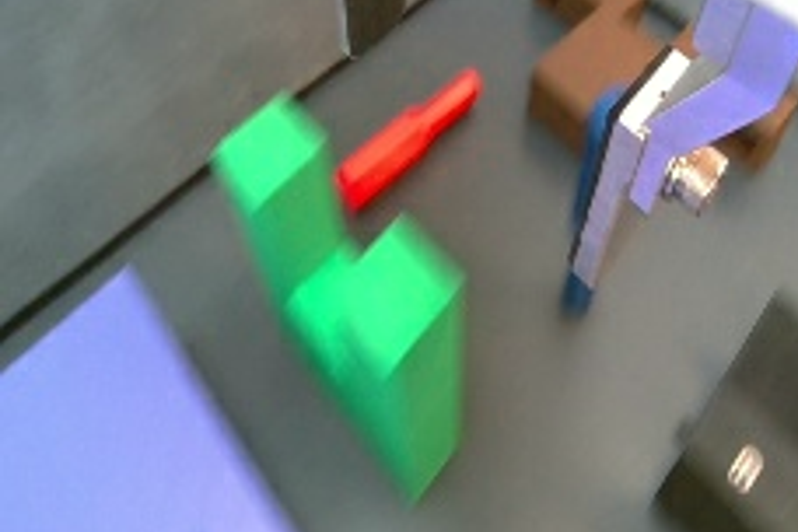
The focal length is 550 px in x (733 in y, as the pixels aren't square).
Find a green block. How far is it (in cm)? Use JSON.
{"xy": [274, 169], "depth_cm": 20.1}
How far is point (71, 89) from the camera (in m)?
0.294
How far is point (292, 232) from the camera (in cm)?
21.3
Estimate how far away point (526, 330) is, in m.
0.281
